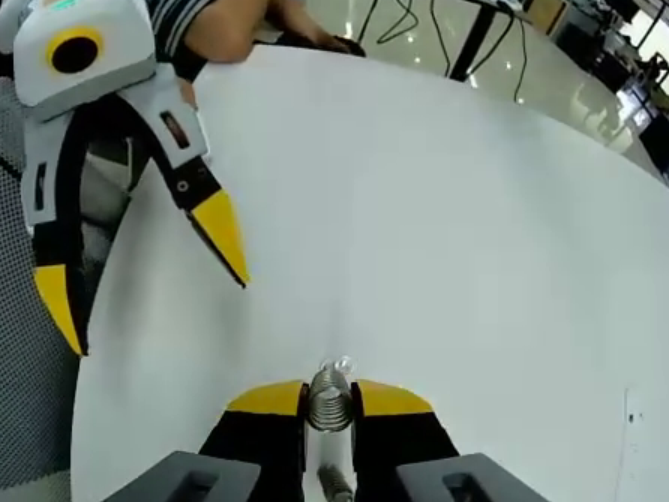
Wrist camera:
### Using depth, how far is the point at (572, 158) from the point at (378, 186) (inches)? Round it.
15 inches.

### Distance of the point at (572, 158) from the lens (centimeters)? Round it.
40 centimeters.

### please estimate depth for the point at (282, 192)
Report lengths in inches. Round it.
11 inches.

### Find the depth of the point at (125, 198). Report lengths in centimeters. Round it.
25 centimeters.

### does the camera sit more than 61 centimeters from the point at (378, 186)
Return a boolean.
False

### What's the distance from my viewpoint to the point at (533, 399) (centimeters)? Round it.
23 centimeters.

